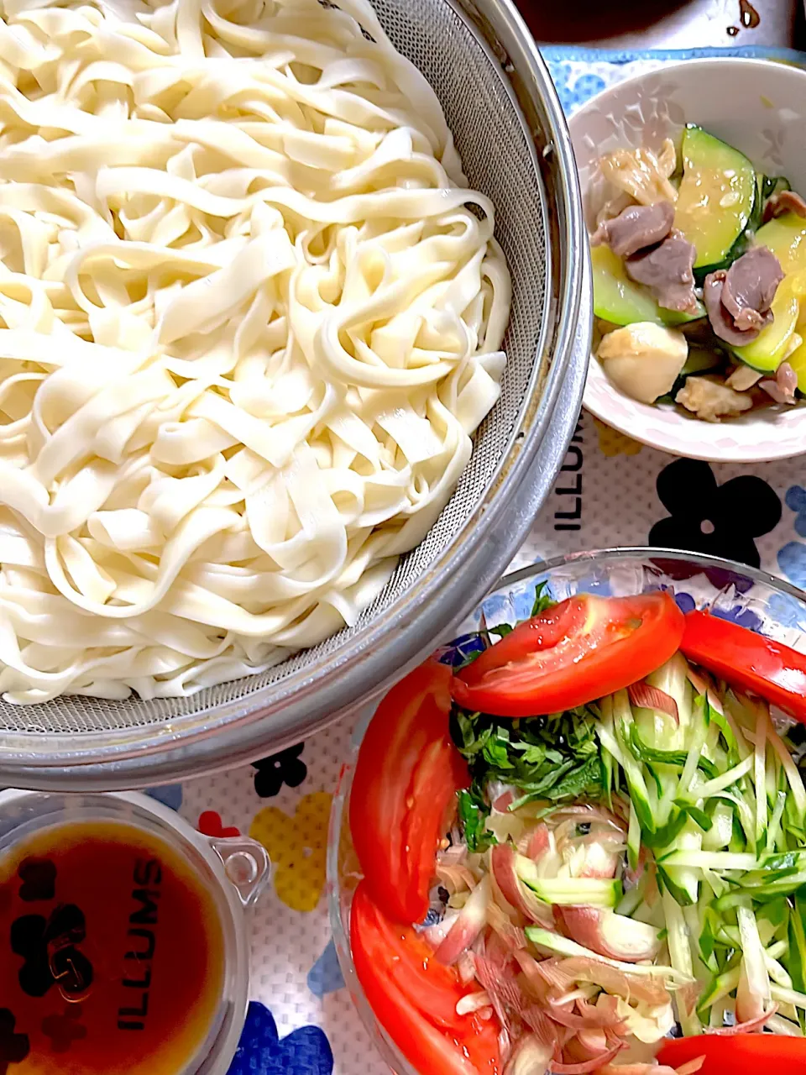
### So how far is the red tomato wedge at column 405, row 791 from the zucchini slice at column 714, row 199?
7.1 inches

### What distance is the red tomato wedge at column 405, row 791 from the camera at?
14.8 inches

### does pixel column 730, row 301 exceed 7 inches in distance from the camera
yep

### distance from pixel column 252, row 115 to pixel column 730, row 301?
5.2 inches

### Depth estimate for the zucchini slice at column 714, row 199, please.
15.7 inches

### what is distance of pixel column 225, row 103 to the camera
13.7 inches

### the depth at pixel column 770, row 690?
14.7 inches

